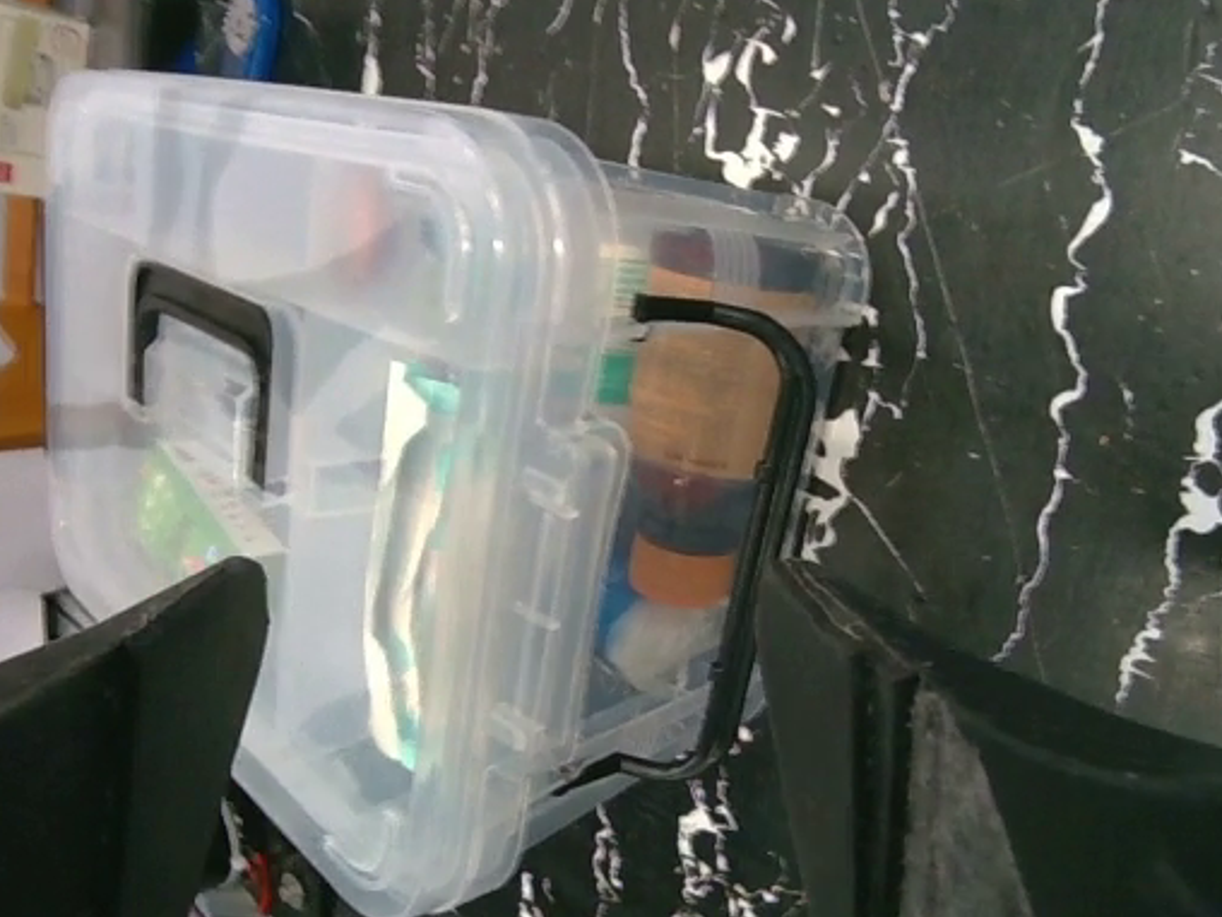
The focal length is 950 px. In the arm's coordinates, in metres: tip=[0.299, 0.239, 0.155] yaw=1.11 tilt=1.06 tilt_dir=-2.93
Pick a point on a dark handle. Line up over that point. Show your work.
Dark handle: at (167, 292)
Spot straight below the gripper: (763, 520)
Gap right in the image ~ -0.134 m
Gap up in the image ~ 0.049 m
Image right, in the arm's axes = (cos(yaw), sin(yaw)) = (cos(1.11), sin(1.11)) = (0.445, 0.896)
Image up, in the arm's axes = (-sin(yaw), cos(yaw)) = (-0.896, 0.445)
Move = gap right * image right + gap up * image up = -0.134 * (0.445, 0.896) + 0.049 * (-0.896, 0.445) = (-0.104, -0.098) m
New position = tip + move = (0.299, 0.239) + (-0.104, -0.098) = (0.195, 0.141) m
Distance to move = sqrt((-0.104)**2 + (-0.098)**2) = 0.143 m
Lined up to begin with (within 0.02 m)? 0.143 >= 0.02, so no
